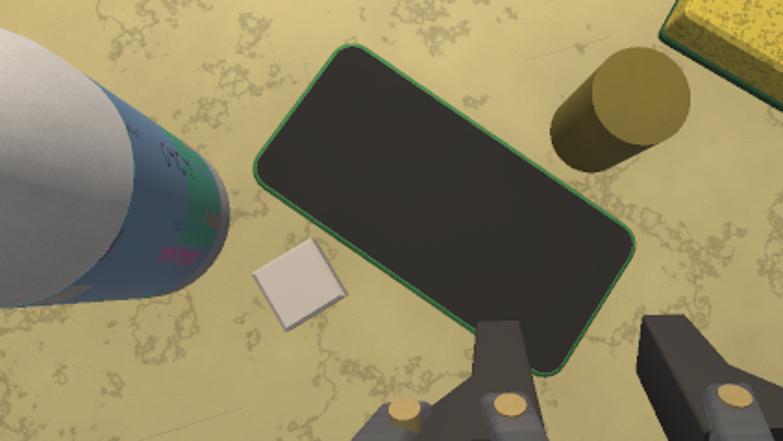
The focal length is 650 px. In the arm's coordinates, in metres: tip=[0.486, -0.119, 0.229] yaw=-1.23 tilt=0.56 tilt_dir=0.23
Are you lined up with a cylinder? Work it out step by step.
Cylinder: pixel (621, 110)
Going straight down, the gripper lands at: (473, 311)
Gap right in the image ~ 0.047 m
Gap up in the image ~ 0.068 m
Image right, in the arm's axes = (cos(yaw), sin(yaw)) = (cos(-1.23), sin(-1.23)) = (0.334, -0.942)
Image up, in the arm's axes = (-sin(yaw), cos(yaw)) = (0.942, 0.334)
Move = gap right * image right + gap up * image up = 0.047 * (0.334, -0.942) + 0.068 * (0.942, 0.334) = (0.080, -0.022) m
Target = tip + move = (0.486, -0.119) + (0.080, -0.022) = (0.566, -0.141) m
Length of the move = sqrt(0.080**2 + (-0.022)**2) = 0.083 m
Lined up (within 0.02 m)? 0.083 >= 0.02, so no
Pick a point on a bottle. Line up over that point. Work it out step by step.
Bottle: pixel (69, 186)
Going straight down, the gripper lands at: (473, 311)
Gap right in the image ~ -0.103 m
Gap up in the image ~ 0.036 m
Image right, in the arm's axes = (cos(yaw), sin(yaw)) = (cos(-1.23), sin(-1.23)) = (0.334, -0.942)
Image up, in the arm's axes = (-sin(yaw), cos(yaw)) = (0.942, 0.334)
Move = gap right * image right + gap up * image up = -0.103 * (0.334, -0.942) + 0.036 * (0.942, 0.334) = (0.000, 0.109) m
Target = tip + move = (0.486, -0.119) + (0.000, 0.109) = (0.486, -0.010) m
Length of the move = sqrt(0.000**2 + 0.109**2) = 0.109 m
Lined up already (within 0.02 m)? 0.109 >= 0.02, so no
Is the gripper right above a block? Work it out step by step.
Block: pixel (298, 284)
Going straight down, the gripper lands at: (473, 311)
Gap right in the image ~ -0.067 m
Gap up in the image ~ 0.013 m
Image right, in the arm's axes = (cos(yaw), sin(yaw)) = (cos(-1.23), sin(-1.23)) = (0.334, -0.942)
Image up, in the arm's axes = (-sin(yaw), cos(yaw)) = (0.942, 0.334)
Move = gap right * image right + gap up * image up = -0.067 * (0.334, -0.942) + 0.013 * (0.942, 0.334) = (-0.010, 0.067) m
Target = tip + move = (0.486, -0.119) + (-0.010, 0.067) = (0.476, -0.052) m
Length of the move = sqrt((-0.010)**2 + 0.067**2) = 0.068 m
Lined up (within 0.02 m)? 0.068 >= 0.02, so no
